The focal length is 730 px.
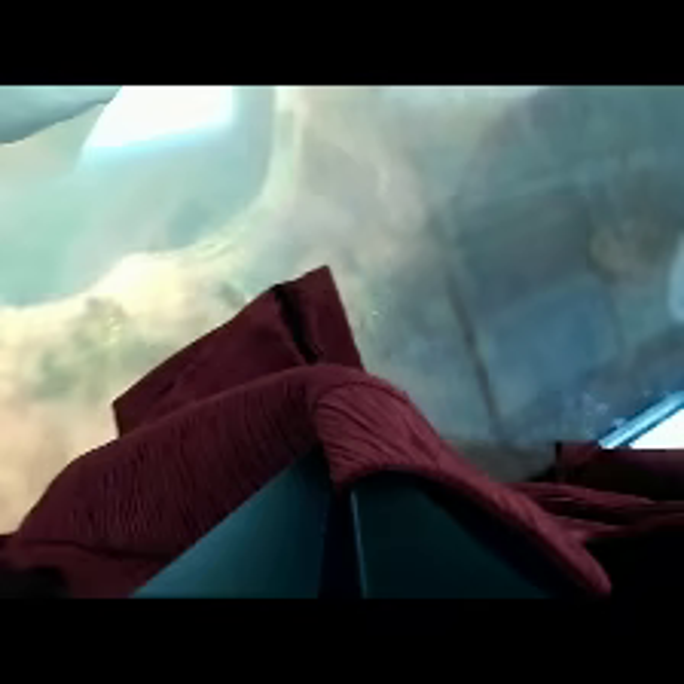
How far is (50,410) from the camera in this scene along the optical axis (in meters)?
0.44

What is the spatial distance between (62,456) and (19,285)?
4.16 inches

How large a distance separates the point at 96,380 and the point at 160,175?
5.49 inches

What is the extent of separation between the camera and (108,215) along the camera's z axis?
18.22 inches

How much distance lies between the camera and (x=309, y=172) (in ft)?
1.64

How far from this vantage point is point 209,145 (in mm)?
493

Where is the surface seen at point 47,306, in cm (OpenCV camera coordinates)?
(-16.4, -2.8, 44.3)

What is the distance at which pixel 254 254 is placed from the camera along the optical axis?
486 mm

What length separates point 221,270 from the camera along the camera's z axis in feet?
1.58

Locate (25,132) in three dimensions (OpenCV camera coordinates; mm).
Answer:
(-176, -133, 441)

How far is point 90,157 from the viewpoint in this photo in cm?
46.0

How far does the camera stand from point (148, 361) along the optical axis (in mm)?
466

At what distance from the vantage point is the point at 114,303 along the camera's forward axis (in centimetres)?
46.0

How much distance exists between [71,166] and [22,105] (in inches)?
1.70

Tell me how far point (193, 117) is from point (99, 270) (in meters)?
0.12

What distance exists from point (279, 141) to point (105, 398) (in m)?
0.21

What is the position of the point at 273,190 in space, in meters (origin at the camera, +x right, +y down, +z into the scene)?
(-0.031, -0.110, 0.496)

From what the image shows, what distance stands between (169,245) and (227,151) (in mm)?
78
